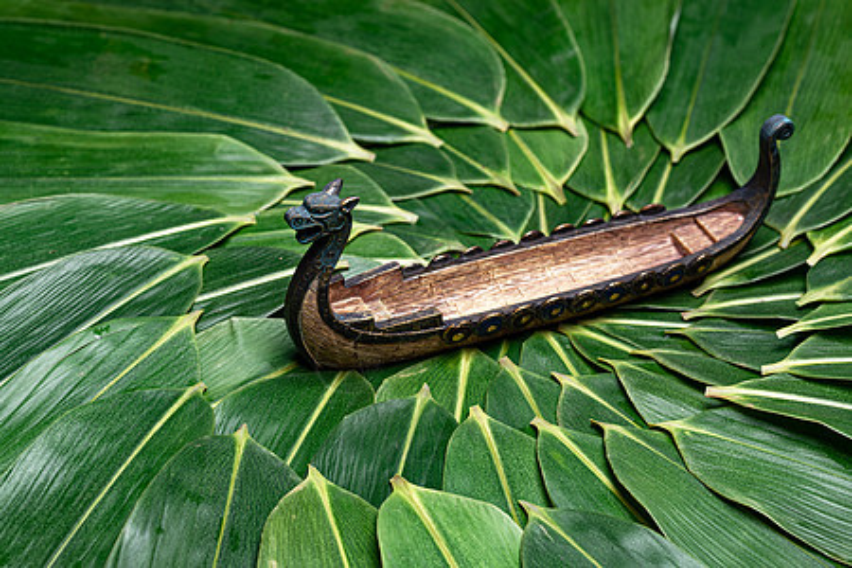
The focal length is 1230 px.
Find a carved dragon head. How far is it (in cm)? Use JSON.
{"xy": [320, 213], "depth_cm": 49.8}
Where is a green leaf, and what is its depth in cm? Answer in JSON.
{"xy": [294, 411], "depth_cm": 51.6}
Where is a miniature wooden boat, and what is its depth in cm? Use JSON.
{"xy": [508, 271], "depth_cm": 60.0}
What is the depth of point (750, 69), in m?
0.68
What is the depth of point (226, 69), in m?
0.67
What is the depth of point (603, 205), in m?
0.66
